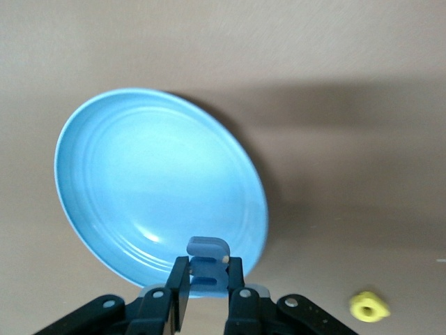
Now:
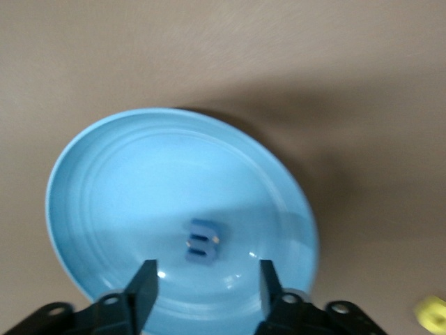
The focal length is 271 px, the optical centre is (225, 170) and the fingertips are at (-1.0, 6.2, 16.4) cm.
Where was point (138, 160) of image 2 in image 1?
[135, 130]
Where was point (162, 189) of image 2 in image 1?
[151, 158]
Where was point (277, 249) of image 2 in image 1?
[237, 232]
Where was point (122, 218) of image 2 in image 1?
[117, 178]
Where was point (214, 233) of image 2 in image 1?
[189, 203]
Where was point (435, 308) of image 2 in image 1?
[368, 301]
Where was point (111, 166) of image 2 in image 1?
[113, 132]
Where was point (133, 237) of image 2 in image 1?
[124, 196]
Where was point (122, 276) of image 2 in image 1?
[111, 228]
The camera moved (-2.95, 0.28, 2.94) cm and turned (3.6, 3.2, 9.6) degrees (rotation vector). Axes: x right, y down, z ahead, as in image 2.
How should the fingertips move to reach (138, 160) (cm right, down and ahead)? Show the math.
In image 1: (135, 130)
Lens distortion: small
Corrected for the turn = (135, 130) rotated by (-3.6, -3.2, -9.6) degrees = (114, 164)
Shift in x = 114 - 138 = -24 px
Pixels from centre = 114 - 225 = -111 px
Depth = (focal length * move right - pixels from centre * move ahead) / shift = (271 * (-2.95) - (-111) * 2.94) / (-24) = (-799.45 - (-326.34)) / (-24) = -473.11 / (-24) = 19.7 cm
Right of the camera = (x - centre x) * depth / focal length = (138 - 225) * 19.7 / 271 = -6.3 cm
Down from the camera = (y - centre y) * depth / focal length = (160 - 170) * 19.7 / 271 = -0.7 cm
Offset = (right, down, depth) - fingertips = (-6.3, -0.7, 19.7) - (-1.0, 6.2, 16.4) = (-5.3, -6.9, 3.3) cm
Between the fingers? no
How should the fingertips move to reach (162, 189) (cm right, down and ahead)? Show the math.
In image 1: (151, 158)
Lens distortion: small
Corrected for the turn = (151, 158) rotated by (-3.6, -3.2, -9.6) degrees = (135, 189)
Shift in x = 135 - 162 = -27 px
Pixels from centre = 135 - 225 = -90 px
Depth = (focal length * move right - pixels from centre * move ahead) / shift = (271 * (-2.95) - (-90) * 2.94) / (-27) = (-799.45 - (-264.6)) / (-27) = -534.85 / (-27) = 19.8 cm
Right of the camera = (x - centre x) * depth / focal length = (162 - 225) * 19.8 / 271 = -4.6 cm
Down from the camera = (y - centre y) * depth / focal length = (189 - 170) * 19.8 / 271 = 1.4 cm
Offset = (right, down, depth) - fingertips = (-4.6, 1.4, 19.8) - (-1.0, 6.2, 16.4) = (-3.6, -4.8, 3.4) cm
Between the fingers? no
